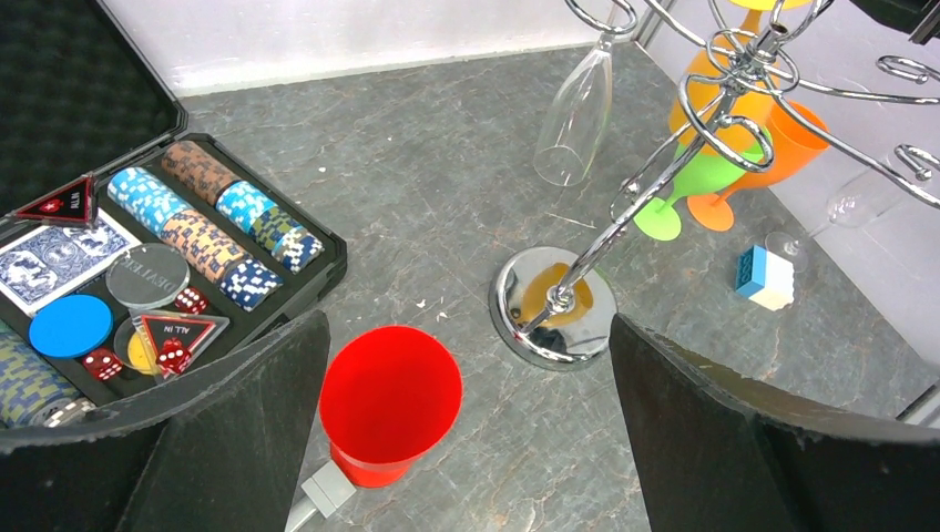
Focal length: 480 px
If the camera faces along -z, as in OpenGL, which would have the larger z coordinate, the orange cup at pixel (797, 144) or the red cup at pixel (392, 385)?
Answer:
the red cup
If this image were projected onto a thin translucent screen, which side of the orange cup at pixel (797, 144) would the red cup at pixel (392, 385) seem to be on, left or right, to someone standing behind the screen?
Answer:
right
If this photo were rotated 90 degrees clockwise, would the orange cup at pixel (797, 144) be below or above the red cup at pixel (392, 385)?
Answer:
below
